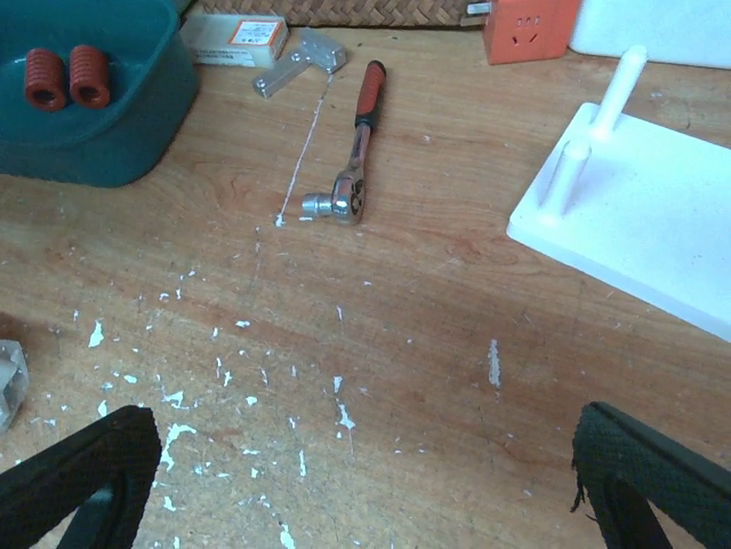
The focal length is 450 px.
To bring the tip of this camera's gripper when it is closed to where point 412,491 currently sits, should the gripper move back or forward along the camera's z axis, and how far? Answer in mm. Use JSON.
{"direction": "forward", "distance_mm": 131}

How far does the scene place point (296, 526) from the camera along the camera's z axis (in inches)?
8.87

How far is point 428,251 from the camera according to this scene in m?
0.290

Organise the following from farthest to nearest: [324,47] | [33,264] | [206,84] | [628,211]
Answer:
1. [206,84]
2. [324,47]
3. [33,264]
4. [628,211]

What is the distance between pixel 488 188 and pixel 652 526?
0.254m

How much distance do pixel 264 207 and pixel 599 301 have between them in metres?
0.229

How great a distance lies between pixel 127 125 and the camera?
305 millimetres

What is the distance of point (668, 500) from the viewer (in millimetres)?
66

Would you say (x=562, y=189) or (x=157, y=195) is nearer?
(x=562, y=189)

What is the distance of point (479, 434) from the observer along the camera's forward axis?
0.773 feet

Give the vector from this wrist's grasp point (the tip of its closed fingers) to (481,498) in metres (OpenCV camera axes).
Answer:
(0.059, 0.081, 0.126)

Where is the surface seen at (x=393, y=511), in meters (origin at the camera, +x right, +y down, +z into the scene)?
(0.016, 0.121, 0.224)

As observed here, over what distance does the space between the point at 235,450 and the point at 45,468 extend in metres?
0.195

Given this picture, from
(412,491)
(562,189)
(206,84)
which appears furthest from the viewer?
(206,84)

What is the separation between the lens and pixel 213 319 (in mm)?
286

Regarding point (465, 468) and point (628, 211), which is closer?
point (465, 468)

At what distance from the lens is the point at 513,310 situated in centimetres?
26.5

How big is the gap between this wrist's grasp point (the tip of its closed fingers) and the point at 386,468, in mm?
155

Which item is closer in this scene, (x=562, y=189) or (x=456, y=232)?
(x=562, y=189)

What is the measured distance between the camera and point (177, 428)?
0.256 metres

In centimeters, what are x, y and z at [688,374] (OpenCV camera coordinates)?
(17.6, 5.5, 23.7)

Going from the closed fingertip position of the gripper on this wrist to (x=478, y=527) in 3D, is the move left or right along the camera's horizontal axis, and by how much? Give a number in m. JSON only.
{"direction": "right", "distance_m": 0.056}

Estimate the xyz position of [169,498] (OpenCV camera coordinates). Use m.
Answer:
(-0.105, 0.123, 0.239)

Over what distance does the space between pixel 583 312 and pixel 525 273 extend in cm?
3.9

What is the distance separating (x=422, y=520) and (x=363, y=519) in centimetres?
2.9

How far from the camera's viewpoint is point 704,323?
0.243 metres

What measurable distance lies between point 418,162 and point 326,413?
0.610 feet
